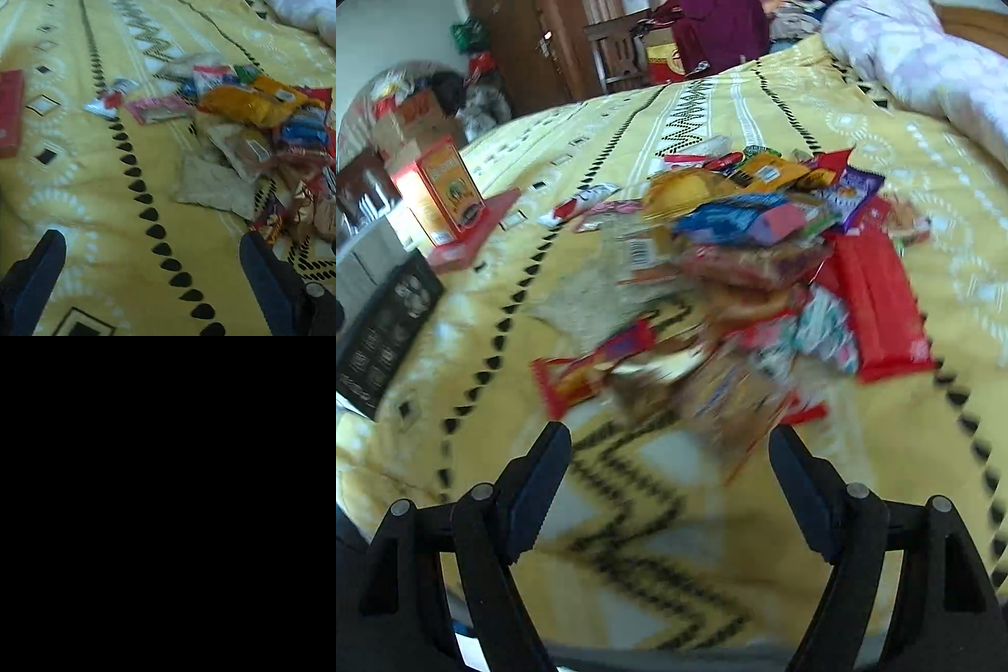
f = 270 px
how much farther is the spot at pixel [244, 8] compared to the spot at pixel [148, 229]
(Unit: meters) 0.516 meters
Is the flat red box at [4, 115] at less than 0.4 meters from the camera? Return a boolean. True
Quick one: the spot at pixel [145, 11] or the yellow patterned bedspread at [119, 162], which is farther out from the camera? The spot at pixel [145, 11]
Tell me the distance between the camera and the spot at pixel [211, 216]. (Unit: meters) 0.256 meters
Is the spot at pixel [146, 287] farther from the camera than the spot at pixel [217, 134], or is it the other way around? The spot at pixel [217, 134]
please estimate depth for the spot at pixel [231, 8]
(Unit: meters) 0.746 meters
